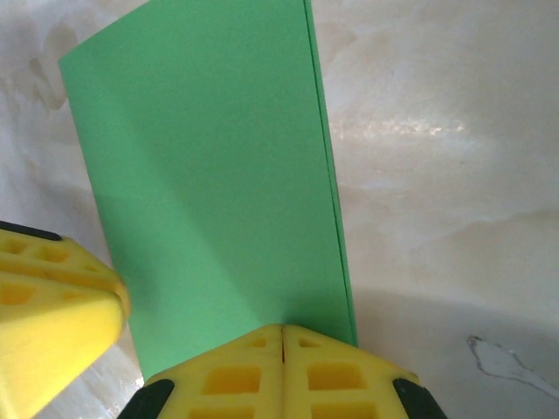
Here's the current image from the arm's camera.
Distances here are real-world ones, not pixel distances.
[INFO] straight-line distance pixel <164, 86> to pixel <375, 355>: 8.9 cm
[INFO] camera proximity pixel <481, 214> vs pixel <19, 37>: pixel <481, 214>
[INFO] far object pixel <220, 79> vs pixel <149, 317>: pixel <149, 317>
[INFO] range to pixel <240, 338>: 8.1 cm
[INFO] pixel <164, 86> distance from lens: 9.6 cm
